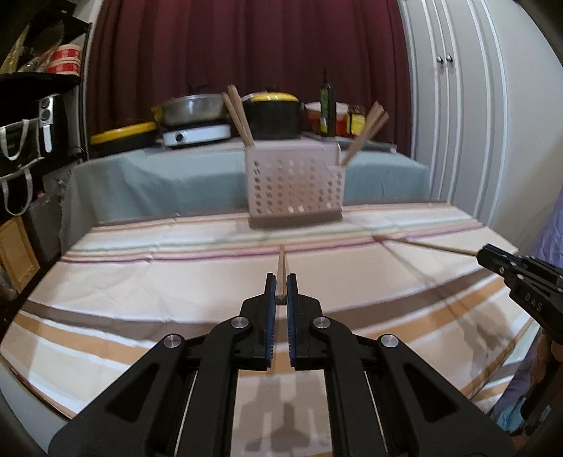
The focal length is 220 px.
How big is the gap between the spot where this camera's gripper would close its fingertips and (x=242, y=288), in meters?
0.140

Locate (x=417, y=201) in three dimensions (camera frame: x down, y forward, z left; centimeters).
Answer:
(-7.7, 54.0, -39.4)

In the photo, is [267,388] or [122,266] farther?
[122,266]

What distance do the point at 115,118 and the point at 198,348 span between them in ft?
4.298

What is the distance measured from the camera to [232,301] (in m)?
0.234

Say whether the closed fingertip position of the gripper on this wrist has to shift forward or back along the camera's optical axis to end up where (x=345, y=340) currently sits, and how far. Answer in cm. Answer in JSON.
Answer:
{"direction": "back", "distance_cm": 6.6}

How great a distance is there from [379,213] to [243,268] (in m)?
0.333

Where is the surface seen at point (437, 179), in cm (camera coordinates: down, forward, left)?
(-24.7, 88.8, -80.6)

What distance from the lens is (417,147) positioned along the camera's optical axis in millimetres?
1009

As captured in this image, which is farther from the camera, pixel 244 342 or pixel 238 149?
pixel 238 149

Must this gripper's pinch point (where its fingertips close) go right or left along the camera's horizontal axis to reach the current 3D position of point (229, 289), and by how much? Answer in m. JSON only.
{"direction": "left", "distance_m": 0.063}

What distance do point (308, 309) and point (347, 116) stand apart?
80.0 cm

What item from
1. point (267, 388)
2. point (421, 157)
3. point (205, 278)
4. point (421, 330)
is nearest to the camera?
point (267, 388)

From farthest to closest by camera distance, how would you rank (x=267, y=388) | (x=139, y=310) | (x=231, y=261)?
(x=231, y=261) → (x=139, y=310) → (x=267, y=388)

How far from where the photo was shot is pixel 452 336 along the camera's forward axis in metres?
0.159

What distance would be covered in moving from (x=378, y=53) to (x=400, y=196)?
81.2cm

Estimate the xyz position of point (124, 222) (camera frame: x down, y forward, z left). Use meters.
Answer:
(-0.013, 0.445, 0.397)

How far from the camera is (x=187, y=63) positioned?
0.808 meters

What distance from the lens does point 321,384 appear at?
14.4 cm

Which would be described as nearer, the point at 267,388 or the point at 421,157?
the point at 267,388

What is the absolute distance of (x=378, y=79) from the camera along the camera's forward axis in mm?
855

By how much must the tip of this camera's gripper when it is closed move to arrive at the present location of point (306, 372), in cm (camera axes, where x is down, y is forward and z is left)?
(9.0, 2.4, -2.2)

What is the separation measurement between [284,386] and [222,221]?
1.130 feet

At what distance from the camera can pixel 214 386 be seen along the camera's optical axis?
44 millimetres

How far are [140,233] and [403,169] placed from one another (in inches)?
29.92

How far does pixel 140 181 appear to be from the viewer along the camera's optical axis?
0.538 metres

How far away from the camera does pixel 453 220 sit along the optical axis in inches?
16.72
